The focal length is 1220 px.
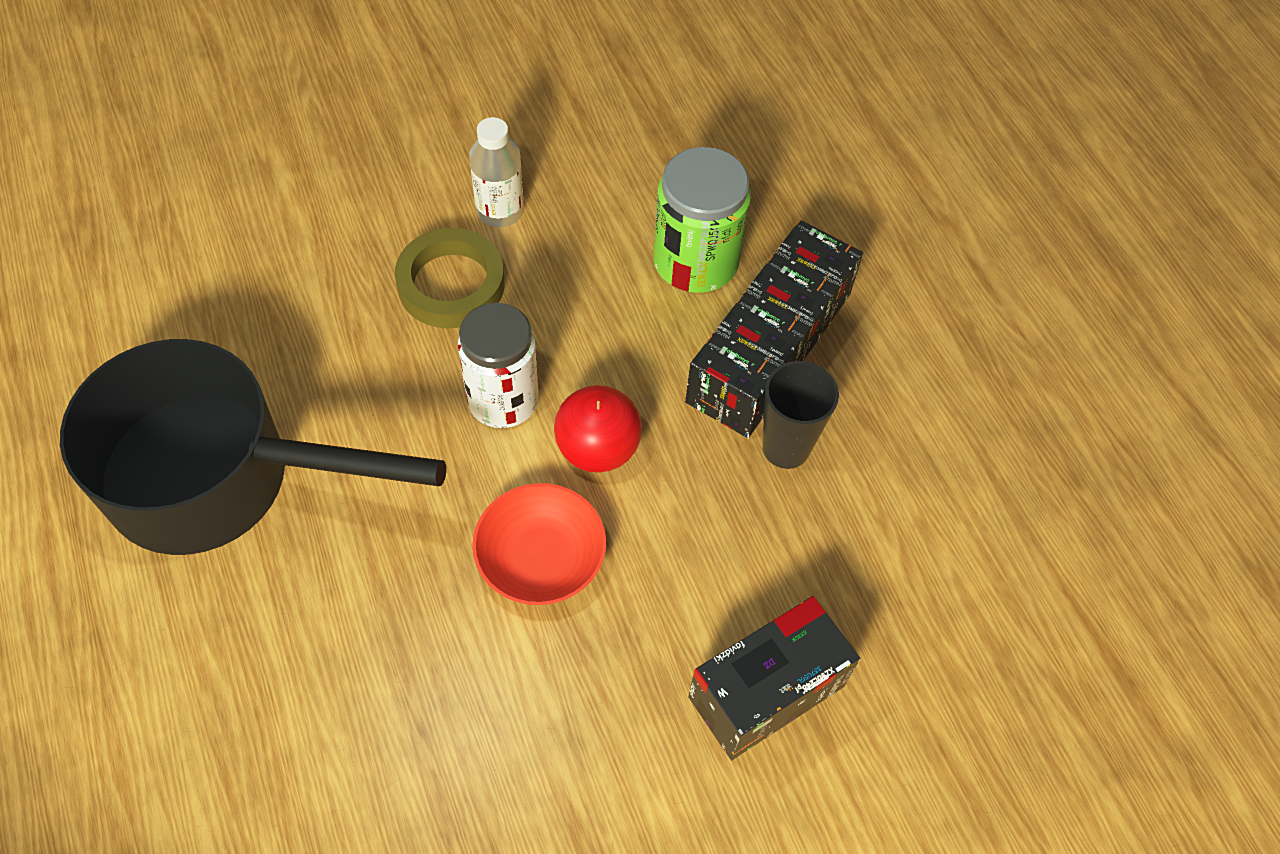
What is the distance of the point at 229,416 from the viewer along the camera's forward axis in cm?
115.6

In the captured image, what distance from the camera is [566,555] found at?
1.10 m

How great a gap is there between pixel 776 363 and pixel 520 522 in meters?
0.28

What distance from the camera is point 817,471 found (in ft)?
3.79

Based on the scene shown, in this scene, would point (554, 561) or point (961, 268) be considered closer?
point (554, 561)

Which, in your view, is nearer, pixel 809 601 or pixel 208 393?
pixel 809 601

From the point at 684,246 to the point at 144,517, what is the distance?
0.55 m

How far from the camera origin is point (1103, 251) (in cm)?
129.9

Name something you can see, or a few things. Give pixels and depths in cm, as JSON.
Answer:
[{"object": "bottle", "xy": [496, 175], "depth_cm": 121.6}, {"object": "cup", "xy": [800, 402], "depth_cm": 113.7}]

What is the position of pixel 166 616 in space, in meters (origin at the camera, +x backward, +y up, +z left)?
(-1.060, -0.164, 0.410)

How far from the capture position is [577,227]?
50.76 inches

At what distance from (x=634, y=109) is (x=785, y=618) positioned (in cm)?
64.9

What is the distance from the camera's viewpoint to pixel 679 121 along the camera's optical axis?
137.0 centimetres

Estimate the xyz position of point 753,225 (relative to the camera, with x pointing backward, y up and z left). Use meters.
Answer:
(-1.299, 0.214, -0.120)

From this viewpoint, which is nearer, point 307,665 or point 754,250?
point 307,665

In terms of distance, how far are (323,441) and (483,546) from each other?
0.20m

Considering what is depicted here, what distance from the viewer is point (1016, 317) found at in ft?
4.11

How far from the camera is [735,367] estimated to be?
112.3cm
